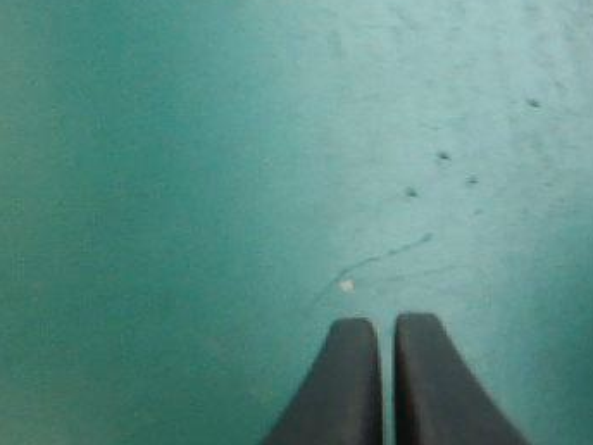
(1) Pixel (466, 421) or pixel (209, 438), farther from camera?
Solution: Pixel (209, 438).
(2) Camera-to-pixel (280, 302) range? In cm, please. No need to be exact.
Solution: 23 cm.
(3) If I'm looking through this camera, how far away is pixel (157, 9)? In cm, please. No need to be exact.
Solution: 26 cm.
(4) distance from camera to pixel (274, 347)? In cm, please. No need to be exact.
Solution: 23 cm.
(5) Estimate how far pixel (280, 302) lies from pixel (583, 90) in the physical scene. In cm, please. No need to be exact.
Solution: 11 cm.
(6) Give me the range from the camera to pixel (28, 266). In cm, please. No need to be exact.
Solution: 24 cm.
(7) Pixel (274, 347) from pixel (466, 421), distance? In cm, please. No need to be exact.
Solution: 14 cm.
(8) how far away is pixel (583, 90) from the camera in this shot
In cm, please. No need to be exact.
Solution: 24 cm.
